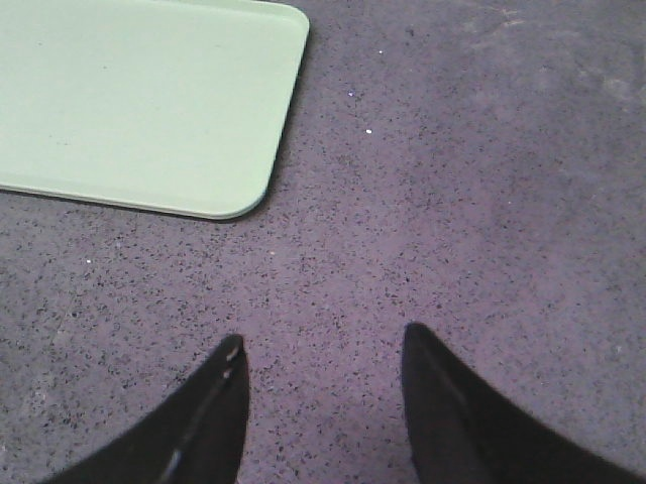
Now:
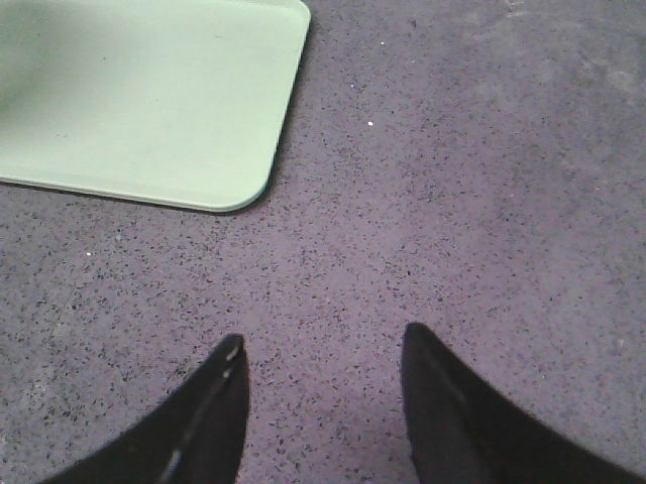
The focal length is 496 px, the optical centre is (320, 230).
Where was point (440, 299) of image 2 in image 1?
[439, 306]
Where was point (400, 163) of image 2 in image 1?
[398, 171]
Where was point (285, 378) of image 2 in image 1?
[284, 385]
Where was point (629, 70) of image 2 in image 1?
[625, 78]
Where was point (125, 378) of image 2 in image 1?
[125, 386]
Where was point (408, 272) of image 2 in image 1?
[406, 279]
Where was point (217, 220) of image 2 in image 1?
[217, 227]
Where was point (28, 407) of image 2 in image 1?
[29, 415]
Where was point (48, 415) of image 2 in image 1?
[48, 423]
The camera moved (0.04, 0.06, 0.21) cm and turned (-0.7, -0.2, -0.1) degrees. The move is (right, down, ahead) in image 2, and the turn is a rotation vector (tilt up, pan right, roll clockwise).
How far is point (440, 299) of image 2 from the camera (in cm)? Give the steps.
In image 1: (439, 306)
Lens distortion: small
Corrected for the turn = (439, 306) rotated by (0.7, 0.2, 0.1) degrees = (440, 300)
Disparity in y = 300 - 299 = 1 px, too small to triangulate
Depth ≈ 32.5 cm
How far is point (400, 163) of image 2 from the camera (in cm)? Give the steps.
In image 1: (398, 171)
Lens distortion: small
Corrected for the turn = (398, 171) rotated by (0.7, 0.2, 0.1) degrees = (400, 165)
Disparity in y = 165 - 163 = 2 px, too small to triangulate
Depth ≈ 39.1 cm
